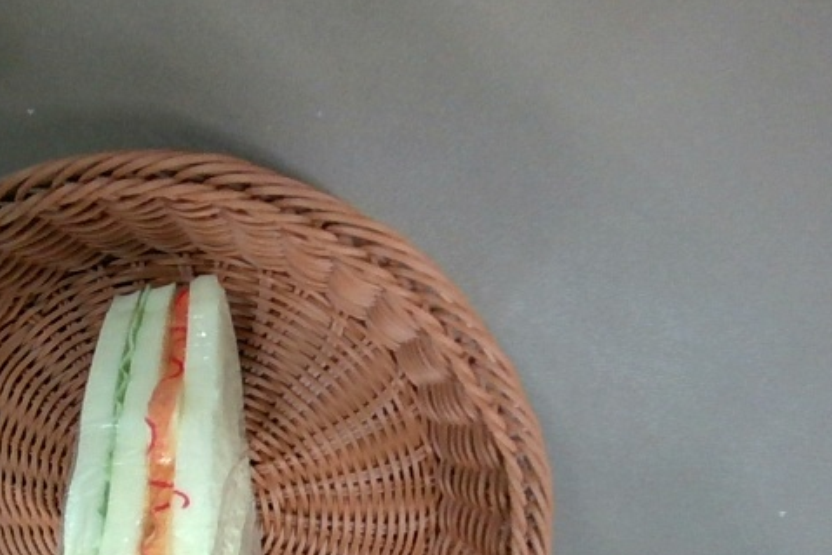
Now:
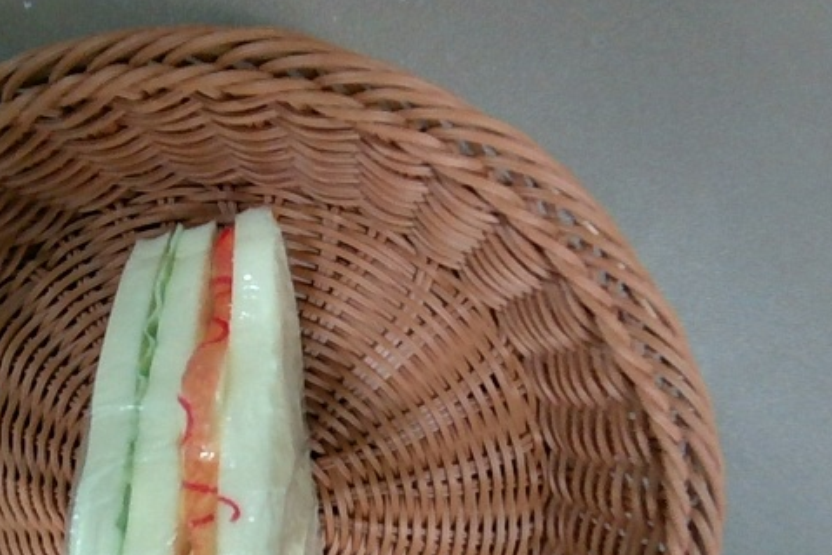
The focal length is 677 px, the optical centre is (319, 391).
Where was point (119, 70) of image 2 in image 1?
[104, 181]
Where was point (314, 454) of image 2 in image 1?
[252, 462]
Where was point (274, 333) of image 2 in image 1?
[217, 370]
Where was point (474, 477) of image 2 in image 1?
[379, 480]
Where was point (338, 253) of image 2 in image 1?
[271, 306]
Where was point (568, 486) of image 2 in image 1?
[451, 487]
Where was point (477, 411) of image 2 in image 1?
[380, 428]
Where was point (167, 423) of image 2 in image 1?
[137, 437]
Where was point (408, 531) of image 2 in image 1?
[328, 523]
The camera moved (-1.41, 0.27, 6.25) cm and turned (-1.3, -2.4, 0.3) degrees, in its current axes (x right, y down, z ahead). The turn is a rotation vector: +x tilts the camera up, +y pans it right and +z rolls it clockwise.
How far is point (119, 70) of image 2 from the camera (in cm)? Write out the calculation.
In image 1: (104, 181)
Lens distortion: small
With the camera's turn undone = (104, 181) rotated by (1.3, 2.4, -0.3) degrees = (132, 168)
Disparity in y = 168 − 70 = 98 px
Pixels from centre = 168 − 391 = -223 px
Depth = (focal length × move down − pixels from centre × move ahead) ÷ disparity = (677 × 0.27 − (-223) × 6.25) ÷ 98 = (182.79 − (-1393.75)) ÷ 98 = 1576.54 ÷ 98 = 16.1 cm
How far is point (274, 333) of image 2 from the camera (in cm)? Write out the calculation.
In image 1: (217, 370)
Lens distortion: small
With the camera's turn undone = (217, 370) rotated by (1.3, 2.4, -0.3) degrees = (246, 355)
Disparity in x = 246 − 274 = -28 px
Pixels from centre = 246 − 319 = -73 px
Depth = (focal length × move right − pixels from centre × move ahead) ÷ disparity = (677 × (-1.41) − (-73) × 6.25) ÷ (-28) = (-954.57 − (-456.25)) ÷ (-28) = -498.32 ÷ (-28) = 17.8 cm
